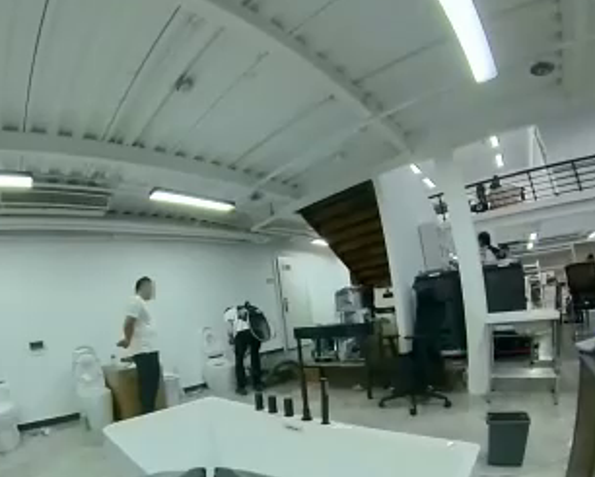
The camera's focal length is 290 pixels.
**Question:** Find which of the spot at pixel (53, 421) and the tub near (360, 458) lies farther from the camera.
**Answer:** spot at pixel (53, 421)

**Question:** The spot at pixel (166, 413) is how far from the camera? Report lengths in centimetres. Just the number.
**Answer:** 132.4

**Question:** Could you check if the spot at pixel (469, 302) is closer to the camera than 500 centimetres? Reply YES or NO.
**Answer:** YES

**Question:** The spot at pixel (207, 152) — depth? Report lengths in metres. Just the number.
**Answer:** 3.251

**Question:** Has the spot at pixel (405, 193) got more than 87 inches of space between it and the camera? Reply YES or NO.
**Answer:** YES

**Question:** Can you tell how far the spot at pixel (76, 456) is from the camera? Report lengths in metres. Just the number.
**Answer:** 1.616

